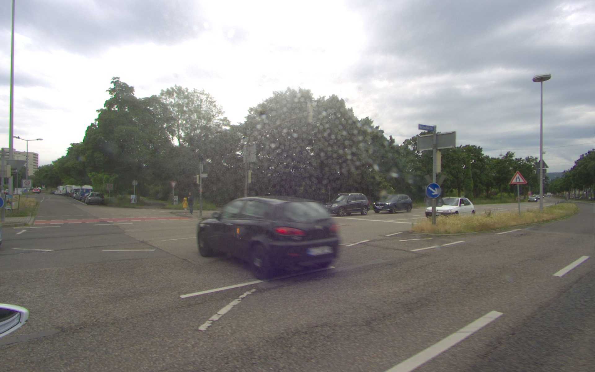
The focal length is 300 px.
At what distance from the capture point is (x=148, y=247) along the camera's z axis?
859cm

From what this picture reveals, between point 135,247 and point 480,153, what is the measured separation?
250ft

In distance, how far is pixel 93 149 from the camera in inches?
1365

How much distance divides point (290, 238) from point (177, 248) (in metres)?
4.91

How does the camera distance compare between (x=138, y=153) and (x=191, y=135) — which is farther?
(x=191, y=135)

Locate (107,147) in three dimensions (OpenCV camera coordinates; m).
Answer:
(-23.87, -5.29, 38.05)

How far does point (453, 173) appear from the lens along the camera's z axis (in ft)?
174

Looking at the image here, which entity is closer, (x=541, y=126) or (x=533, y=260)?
(x=533, y=260)

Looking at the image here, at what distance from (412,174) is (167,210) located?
134 ft

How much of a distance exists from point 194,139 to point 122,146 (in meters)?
7.83

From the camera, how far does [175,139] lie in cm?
3748

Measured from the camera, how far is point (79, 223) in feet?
49.1

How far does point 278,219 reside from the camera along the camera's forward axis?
5.15 meters

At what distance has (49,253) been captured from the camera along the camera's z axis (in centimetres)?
764

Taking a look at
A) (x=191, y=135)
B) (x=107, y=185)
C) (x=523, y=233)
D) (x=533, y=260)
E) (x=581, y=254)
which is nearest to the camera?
(x=533, y=260)

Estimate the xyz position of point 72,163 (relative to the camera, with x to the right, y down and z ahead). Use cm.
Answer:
(-4458, -543, 6028)

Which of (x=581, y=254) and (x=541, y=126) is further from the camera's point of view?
(x=541, y=126)

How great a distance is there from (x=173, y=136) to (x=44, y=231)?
29.2m

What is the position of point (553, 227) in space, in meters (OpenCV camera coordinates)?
(12.57, 1.70, 15.00)

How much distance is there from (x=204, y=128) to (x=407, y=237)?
104 feet

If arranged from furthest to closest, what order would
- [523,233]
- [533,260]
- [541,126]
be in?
[541,126], [523,233], [533,260]

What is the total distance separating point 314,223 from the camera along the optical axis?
5110 mm

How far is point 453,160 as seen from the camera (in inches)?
2159
